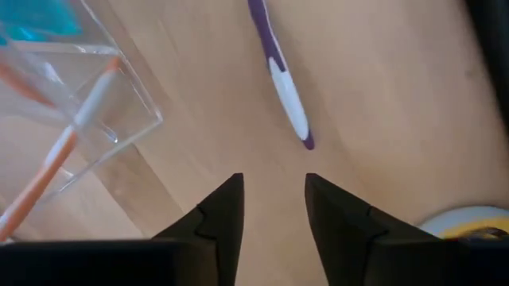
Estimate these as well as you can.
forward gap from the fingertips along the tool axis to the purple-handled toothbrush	3.3 in
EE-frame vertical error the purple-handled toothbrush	up: 1.7 in
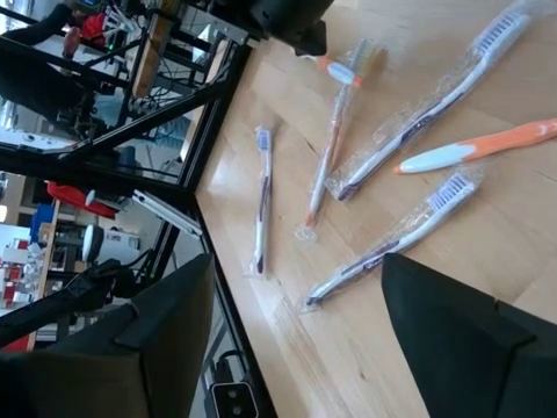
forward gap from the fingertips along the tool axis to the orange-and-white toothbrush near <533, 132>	4.7 in
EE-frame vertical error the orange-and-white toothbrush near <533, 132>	up: 0.8 in
